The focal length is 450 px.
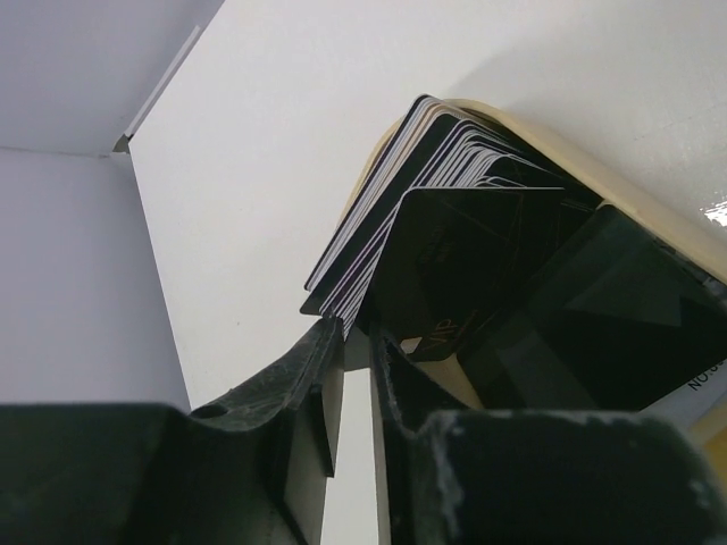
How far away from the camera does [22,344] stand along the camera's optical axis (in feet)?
1.263

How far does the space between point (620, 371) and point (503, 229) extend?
0.057 meters

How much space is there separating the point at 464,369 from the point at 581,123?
3.95 inches

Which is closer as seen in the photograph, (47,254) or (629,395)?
(629,395)

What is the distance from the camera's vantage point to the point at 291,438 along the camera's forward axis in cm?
6.4

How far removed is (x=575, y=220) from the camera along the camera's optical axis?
13.8cm

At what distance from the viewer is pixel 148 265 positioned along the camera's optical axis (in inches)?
18.66

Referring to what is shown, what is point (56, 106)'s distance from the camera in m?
0.377

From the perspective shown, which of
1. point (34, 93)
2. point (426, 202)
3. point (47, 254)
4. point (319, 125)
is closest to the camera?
point (426, 202)

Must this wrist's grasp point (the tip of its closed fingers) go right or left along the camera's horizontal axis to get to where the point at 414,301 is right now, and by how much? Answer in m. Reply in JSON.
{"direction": "right", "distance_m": 0.019}

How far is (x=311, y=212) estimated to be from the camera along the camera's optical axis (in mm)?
253

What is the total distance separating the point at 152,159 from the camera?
0.395 m

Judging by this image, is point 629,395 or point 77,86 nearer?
point 629,395

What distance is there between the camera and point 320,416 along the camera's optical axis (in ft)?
0.321

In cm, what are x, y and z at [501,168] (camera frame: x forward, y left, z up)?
(11.7, -3.5, 2.9)

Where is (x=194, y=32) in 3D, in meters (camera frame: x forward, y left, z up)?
(0.324, 0.128, 0.180)

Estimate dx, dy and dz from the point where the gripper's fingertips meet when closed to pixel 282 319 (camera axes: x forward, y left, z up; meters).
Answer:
(0.137, 0.051, -0.011)

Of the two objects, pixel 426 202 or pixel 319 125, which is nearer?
pixel 426 202

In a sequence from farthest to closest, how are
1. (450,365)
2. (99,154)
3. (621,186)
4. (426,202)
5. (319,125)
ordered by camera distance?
(99,154) → (319,125) → (450,365) → (621,186) → (426,202)

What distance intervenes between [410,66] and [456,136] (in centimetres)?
9.1

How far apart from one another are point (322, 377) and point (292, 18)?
0.729 ft

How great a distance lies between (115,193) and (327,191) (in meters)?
0.339

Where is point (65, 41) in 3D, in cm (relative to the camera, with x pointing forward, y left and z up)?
(31.2, 21.5, 16.7)

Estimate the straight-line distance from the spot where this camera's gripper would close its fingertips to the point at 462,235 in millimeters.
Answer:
49

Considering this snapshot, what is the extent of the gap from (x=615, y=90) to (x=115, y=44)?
34.7cm

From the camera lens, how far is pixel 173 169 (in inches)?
14.51

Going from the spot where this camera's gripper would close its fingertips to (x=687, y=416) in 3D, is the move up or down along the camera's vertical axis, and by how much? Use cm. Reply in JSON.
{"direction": "down", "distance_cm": 2.3}
